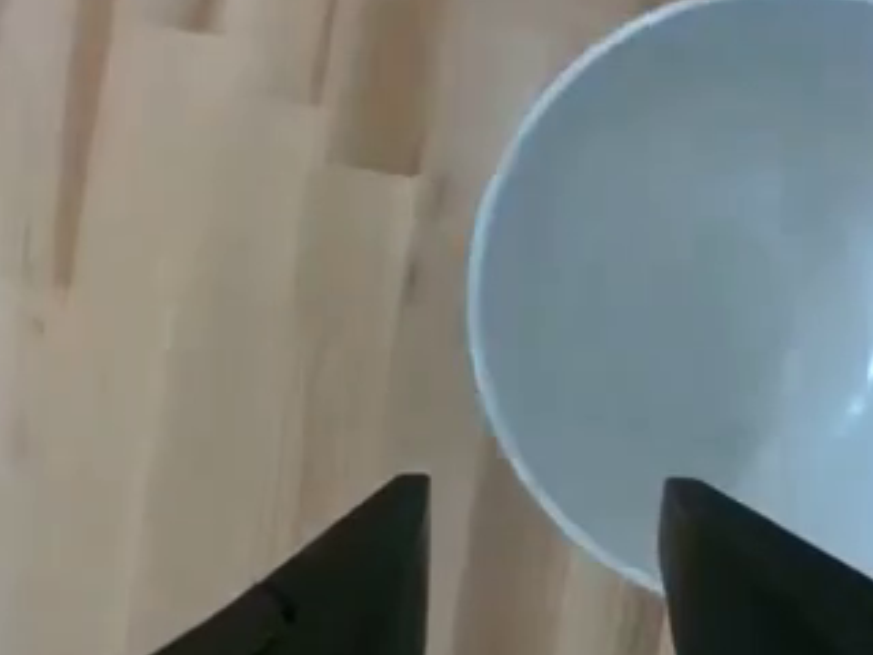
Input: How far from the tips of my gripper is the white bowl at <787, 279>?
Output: 18.7 cm.
